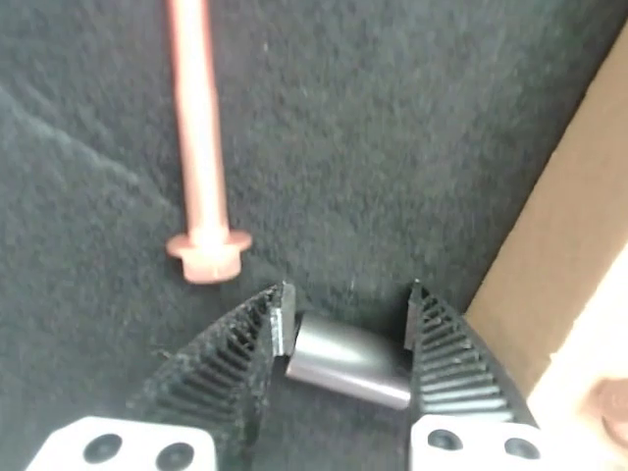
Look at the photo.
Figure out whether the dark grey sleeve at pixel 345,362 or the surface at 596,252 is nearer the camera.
The surface at 596,252.
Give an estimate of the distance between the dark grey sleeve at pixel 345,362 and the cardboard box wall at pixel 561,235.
Roughly 67 mm.
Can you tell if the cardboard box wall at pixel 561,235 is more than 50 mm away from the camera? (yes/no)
Yes.
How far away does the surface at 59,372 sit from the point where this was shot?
Roughly 156 mm.
